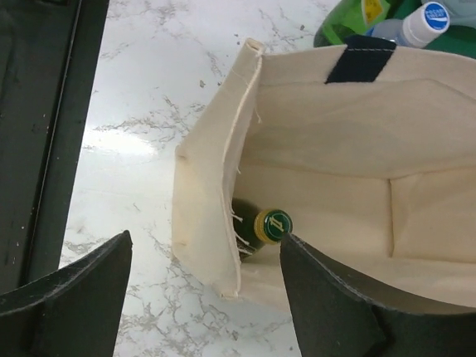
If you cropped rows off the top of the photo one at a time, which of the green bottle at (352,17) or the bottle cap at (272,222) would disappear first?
the green bottle
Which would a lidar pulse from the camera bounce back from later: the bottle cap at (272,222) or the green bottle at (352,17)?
the green bottle
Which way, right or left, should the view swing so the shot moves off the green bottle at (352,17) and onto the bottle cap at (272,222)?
left
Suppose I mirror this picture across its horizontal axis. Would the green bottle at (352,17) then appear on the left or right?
right
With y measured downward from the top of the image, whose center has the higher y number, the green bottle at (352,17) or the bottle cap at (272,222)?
the bottle cap
